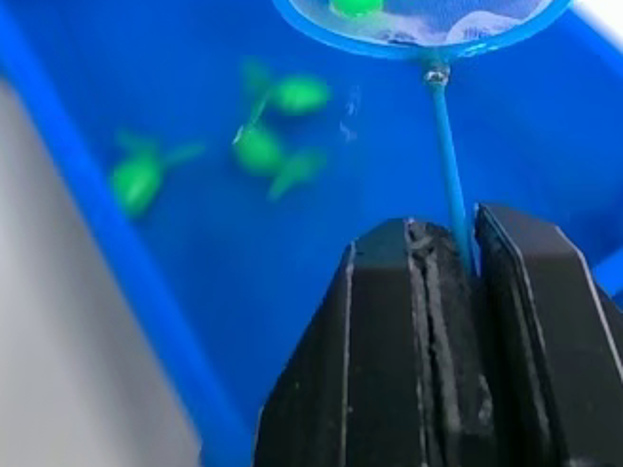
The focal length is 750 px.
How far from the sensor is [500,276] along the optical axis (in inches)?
2.90

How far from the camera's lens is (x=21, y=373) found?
26.7cm

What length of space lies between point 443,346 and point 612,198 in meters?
0.235

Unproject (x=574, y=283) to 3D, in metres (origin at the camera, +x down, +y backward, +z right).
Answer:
(0.005, -0.068, 0.025)

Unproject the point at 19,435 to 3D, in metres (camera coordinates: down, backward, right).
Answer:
(0.065, -0.255, -0.092)

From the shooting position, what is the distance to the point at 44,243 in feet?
0.960

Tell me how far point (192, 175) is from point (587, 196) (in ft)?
0.504

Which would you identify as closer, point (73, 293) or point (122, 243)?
point (122, 243)

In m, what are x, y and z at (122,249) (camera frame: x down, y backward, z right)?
(0.004, -0.203, -0.049)

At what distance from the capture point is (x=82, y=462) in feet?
0.819

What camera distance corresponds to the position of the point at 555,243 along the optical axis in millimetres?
74

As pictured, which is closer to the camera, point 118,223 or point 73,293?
point 118,223

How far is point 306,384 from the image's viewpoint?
65mm

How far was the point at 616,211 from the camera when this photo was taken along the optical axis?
27.6 centimetres

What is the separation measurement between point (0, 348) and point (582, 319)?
0.246 meters

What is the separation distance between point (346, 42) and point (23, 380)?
171 mm

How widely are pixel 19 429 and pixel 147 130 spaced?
0.393 feet

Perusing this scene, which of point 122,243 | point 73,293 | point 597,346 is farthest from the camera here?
point 73,293

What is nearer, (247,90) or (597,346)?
(597,346)

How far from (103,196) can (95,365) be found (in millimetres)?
78

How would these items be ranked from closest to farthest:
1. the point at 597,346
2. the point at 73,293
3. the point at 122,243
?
1. the point at 597,346
2. the point at 122,243
3. the point at 73,293

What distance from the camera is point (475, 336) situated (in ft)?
0.226

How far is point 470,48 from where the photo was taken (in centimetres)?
16.1
